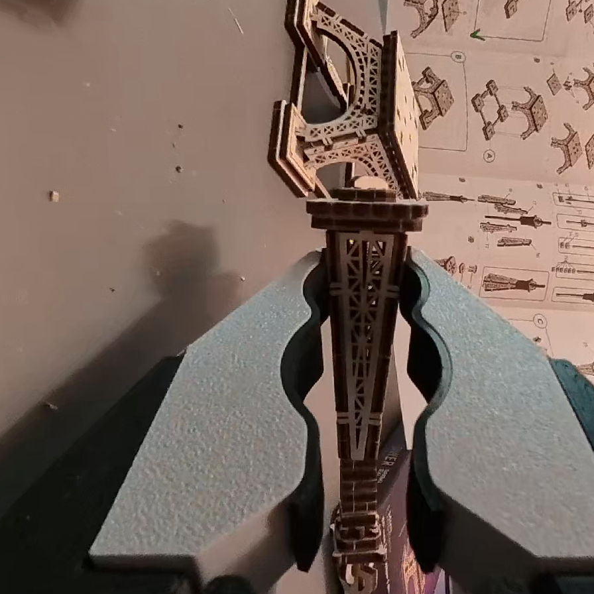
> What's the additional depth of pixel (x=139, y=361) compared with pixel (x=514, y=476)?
51 mm
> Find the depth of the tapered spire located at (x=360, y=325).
128 mm
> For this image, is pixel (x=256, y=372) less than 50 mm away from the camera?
no
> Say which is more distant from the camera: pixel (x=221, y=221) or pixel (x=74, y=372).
pixel (x=221, y=221)
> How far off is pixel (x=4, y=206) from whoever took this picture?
95 mm
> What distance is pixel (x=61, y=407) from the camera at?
101 mm
